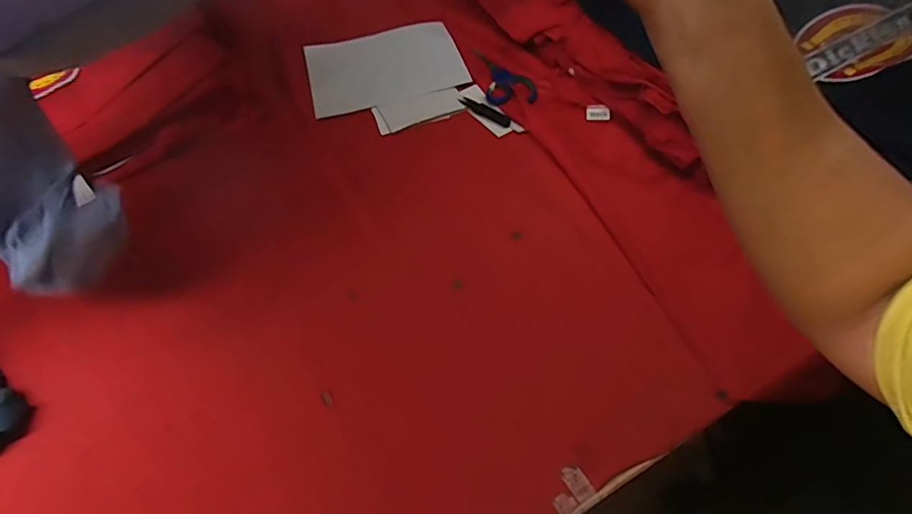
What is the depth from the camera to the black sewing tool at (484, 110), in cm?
76.5
